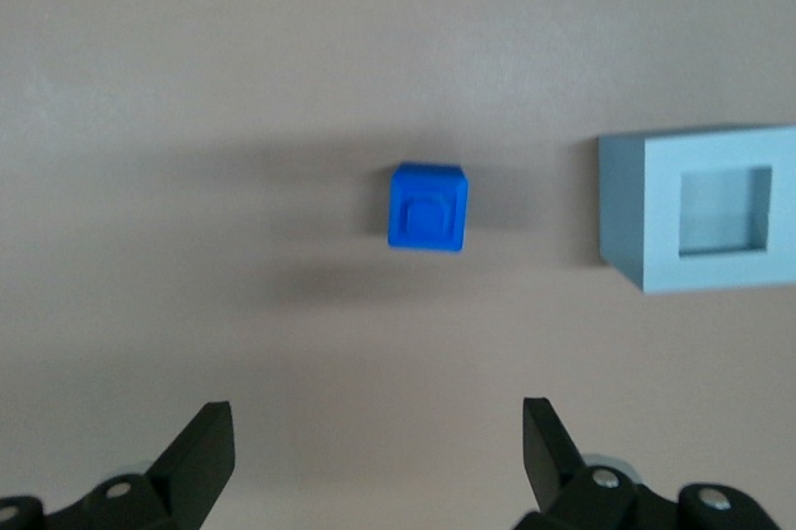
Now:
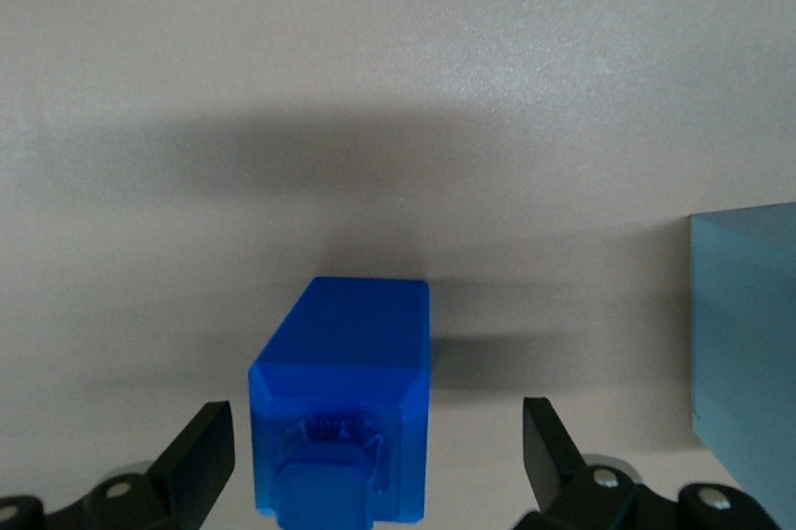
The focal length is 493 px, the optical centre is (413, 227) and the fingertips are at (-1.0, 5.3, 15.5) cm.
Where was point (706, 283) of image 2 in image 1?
[606, 168]
